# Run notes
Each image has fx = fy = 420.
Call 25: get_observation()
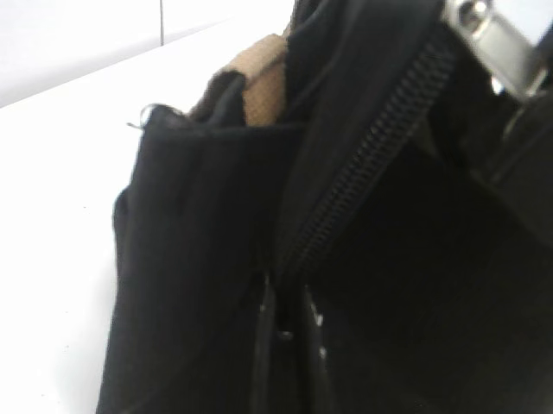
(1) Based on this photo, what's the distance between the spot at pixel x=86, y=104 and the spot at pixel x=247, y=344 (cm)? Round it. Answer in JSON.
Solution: {"value_cm": 35}
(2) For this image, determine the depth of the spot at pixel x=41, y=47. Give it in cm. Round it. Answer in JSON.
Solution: {"value_cm": 42}
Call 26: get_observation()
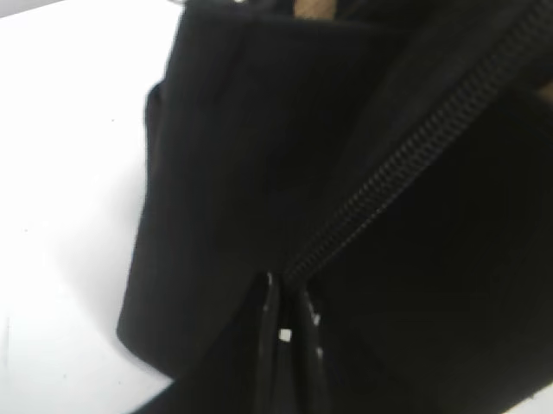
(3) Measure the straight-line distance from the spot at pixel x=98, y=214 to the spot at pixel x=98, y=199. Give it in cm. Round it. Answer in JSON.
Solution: {"value_cm": 1}
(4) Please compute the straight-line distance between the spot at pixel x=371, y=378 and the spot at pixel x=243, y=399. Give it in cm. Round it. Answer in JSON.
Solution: {"value_cm": 2}
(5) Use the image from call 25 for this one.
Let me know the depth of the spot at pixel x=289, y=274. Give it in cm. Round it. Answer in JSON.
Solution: {"value_cm": 10}
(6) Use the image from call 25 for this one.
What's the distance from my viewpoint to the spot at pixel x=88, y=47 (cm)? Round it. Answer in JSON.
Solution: {"value_cm": 46}
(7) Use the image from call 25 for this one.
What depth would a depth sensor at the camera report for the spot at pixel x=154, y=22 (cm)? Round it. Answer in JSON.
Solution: {"value_cm": 52}
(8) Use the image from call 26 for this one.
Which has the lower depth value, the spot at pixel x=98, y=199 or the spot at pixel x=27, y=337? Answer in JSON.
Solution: {"value": "spot at pixel x=27, y=337"}
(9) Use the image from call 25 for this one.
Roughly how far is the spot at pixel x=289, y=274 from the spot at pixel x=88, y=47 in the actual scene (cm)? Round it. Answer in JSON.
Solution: {"value_cm": 45}
